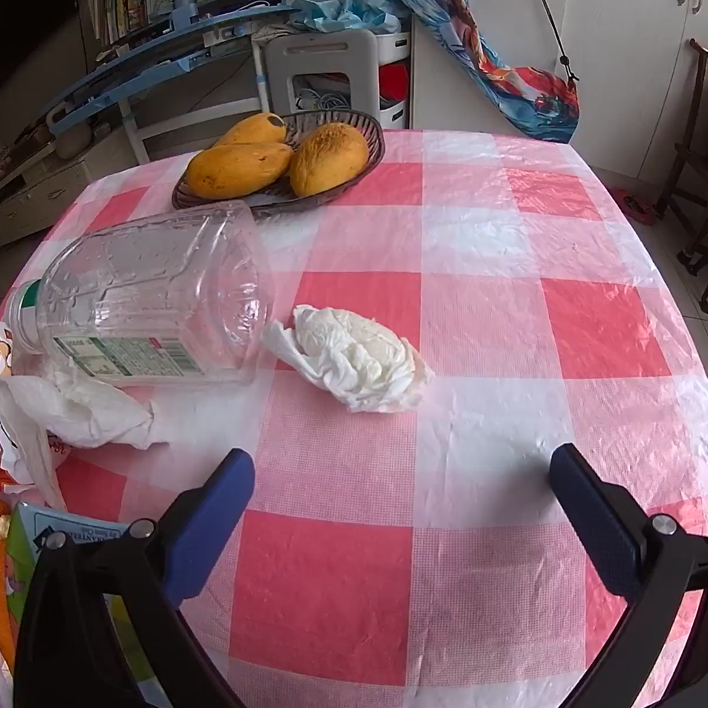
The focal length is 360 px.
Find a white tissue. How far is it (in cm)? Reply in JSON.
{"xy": [342, 352], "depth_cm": 11.6}
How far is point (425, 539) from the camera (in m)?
0.096
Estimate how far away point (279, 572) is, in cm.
9.0
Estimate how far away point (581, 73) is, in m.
0.669
